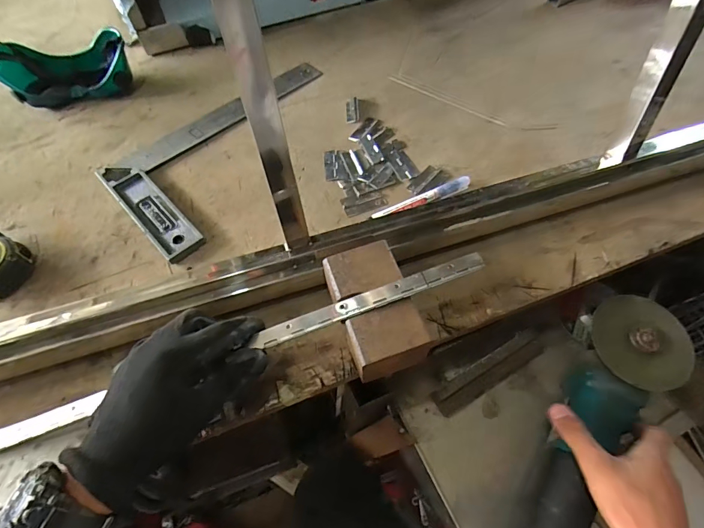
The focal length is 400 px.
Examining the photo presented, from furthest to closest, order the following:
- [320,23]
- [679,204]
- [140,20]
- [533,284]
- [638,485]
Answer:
[320,23], [140,20], [679,204], [533,284], [638,485]

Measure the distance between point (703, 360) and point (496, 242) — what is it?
3.057 feet

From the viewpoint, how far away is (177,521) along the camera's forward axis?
93.4cm

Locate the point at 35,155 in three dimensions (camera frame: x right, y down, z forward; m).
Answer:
(-0.437, -0.151, 0.548)

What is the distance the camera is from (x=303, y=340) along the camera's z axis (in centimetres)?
39.7

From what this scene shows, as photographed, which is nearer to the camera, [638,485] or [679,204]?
[638,485]

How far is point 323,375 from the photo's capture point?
0.378m

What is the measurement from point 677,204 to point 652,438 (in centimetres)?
27.5

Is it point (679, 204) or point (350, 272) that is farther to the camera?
point (679, 204)

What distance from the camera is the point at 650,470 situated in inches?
12.92

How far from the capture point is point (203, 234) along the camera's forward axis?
46.0 cm

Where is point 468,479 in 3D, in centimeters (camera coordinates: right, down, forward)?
(12.6, 23.4, 43.0)

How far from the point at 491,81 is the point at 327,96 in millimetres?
251

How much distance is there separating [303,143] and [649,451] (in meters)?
0.502

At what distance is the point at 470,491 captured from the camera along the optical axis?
42.4 centimetres

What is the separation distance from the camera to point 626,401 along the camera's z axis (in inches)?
15.88

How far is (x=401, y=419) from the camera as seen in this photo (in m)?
0.455

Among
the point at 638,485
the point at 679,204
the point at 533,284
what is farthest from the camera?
the point at 679,204

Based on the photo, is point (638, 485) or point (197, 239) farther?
point (197, 239)

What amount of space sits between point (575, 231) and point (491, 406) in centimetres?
22.5

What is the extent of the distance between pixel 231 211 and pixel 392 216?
0.647 feet

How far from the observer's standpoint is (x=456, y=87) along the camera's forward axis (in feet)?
1.955

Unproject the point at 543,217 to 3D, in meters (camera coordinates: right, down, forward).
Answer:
(0.224, -0.054, 0.463)
